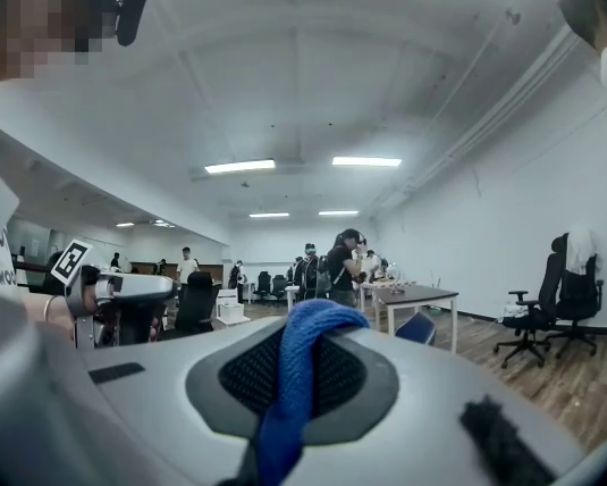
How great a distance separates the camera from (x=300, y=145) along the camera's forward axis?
324.0cm

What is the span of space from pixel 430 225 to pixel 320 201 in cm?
334.4

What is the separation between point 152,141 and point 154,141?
59mm

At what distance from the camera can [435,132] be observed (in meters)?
2.445

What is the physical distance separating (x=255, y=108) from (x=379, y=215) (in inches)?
216.22

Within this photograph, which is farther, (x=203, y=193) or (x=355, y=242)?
(x=203, y=193)

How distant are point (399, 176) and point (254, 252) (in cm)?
523.1

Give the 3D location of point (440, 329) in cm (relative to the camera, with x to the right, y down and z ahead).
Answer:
(221.0, 143.2, 219.1)

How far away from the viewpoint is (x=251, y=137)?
2.914m

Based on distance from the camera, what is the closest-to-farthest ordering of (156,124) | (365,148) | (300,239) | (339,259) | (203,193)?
(339,259)
(156,124)
(365,148)
(203,193)
(300,239)

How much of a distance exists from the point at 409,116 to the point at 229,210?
19.056ft

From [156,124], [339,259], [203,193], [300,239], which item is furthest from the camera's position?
[300,239]

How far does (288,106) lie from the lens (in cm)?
234.2

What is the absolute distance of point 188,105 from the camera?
78.17 inches

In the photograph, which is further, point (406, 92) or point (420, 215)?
point (420, 215)

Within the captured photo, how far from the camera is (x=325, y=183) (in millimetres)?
4534

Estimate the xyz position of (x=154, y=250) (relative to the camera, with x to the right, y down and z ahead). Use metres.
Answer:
(-6.097, 0.380, 5.730)

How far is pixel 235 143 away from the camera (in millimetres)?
3003

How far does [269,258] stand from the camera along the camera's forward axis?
6172 mm

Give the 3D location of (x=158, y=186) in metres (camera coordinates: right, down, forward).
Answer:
(-3.063, -1.146, 2.842)

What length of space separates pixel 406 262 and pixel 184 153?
6361 millimetres

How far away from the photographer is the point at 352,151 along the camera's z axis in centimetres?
342.8

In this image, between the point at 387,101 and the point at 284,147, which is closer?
the point at 387,101
